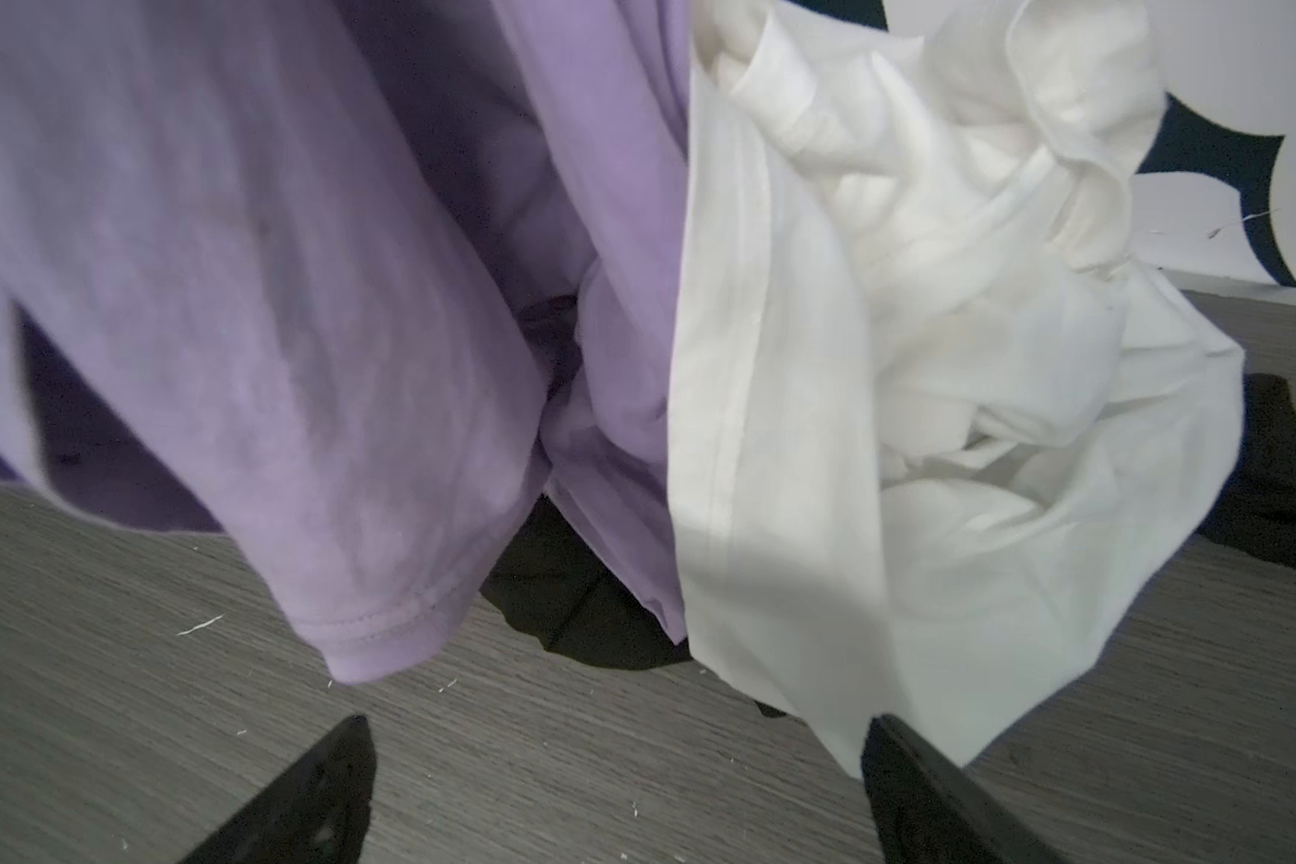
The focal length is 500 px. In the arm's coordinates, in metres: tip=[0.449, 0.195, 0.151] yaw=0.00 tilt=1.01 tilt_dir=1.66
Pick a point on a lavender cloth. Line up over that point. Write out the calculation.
Lavender cloth: at (290, 281)
Spot straight below the gripper: (675, 748)
Error right in the image ≈ -0.047 m
Error up in the image ≈ 0.058 m
Image right, in the arm's axes = (cos(yaw), sin(yaw)) = (cos(0.00), sin(0.00)) = (1.000, 0.000)
Image up, in the arm's axes = (-sin(yaw), cos(yaw)) = (0.000, 1.000)
Move = error right * image right + error up * image up = -0.047 * (1.000, 0.000) + 0.058 * (0.000, 1.000) = (-0.047, 0.058) m
New position = tip + move = (0.449, 0.195) + (-0.047, 0.058) = (0.402, 0.253) m
Length of the move = sqrt((-0.047)^2 + 0.058^2) = 0.075 m
Lined up before the move (within 0.02 m)? 0.075 >= 0.02, so no
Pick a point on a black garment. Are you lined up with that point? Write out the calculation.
Black garment: at (583, 617)
Spot straight below the gripper: (675, 748)
Error right in the image ≈ -0.037 m
Error up in the image ≈ 0.047 m
Image right, in the arm's axes = (cos(yaw), sin(yaw)) = (cos(0.00), sin(0.00)) = (1.000, 0.000)
Image up, in the arm's axes = (-sin(yaw), cos(yaw)) = (0.000, 1.000)
Move = error right * image right + error up * image up = -0.037 * (1.000, 0.000) + 0.047 * (0.000, 1.000) = (-0.037, 0.047) m
New position = tip + move = (0.449, 0.195) + (-0.037, 0.047) = (0.412, 0.242) m
Length of the move = sqrt((-0.037)^2 + 0.047^2) = 0.060 m
Lined up (within 0.02 m)? 0.060 >= 0.02, so no
